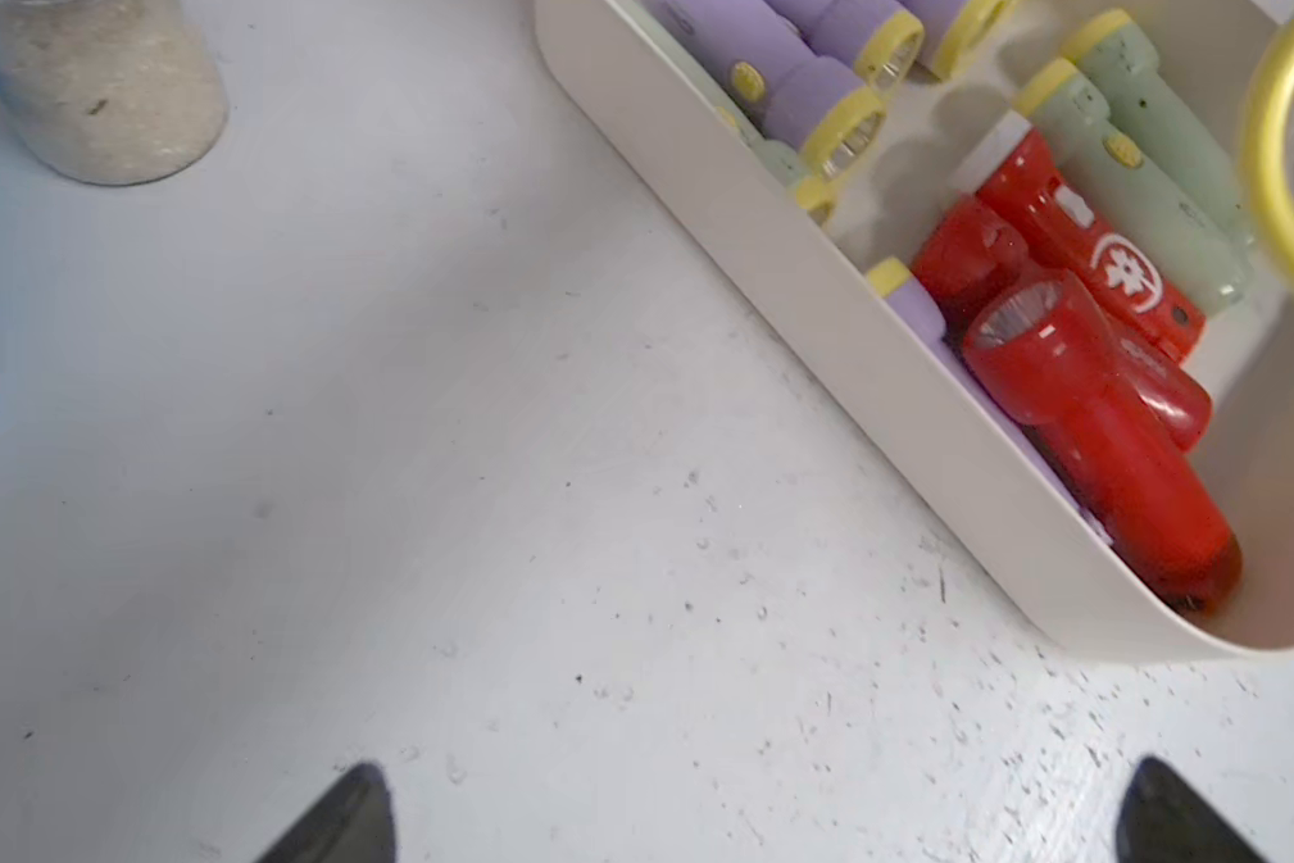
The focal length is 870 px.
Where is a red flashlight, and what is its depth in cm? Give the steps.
Position in the image: (1041, 350)
Opposite edges: (1003, 292), (1217, 605)
Span in the image = sqrt((1217 - 1003)**2 + (605 - 292)**2) = 379 px
Actual span ~ 12.6 cm
Distance = focal length * actual span / span in the image = 870 * 12.6 / 379 = 28.9 cm
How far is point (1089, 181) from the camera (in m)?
0.368
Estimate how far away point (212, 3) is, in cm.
34.1
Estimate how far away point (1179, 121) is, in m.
0.387
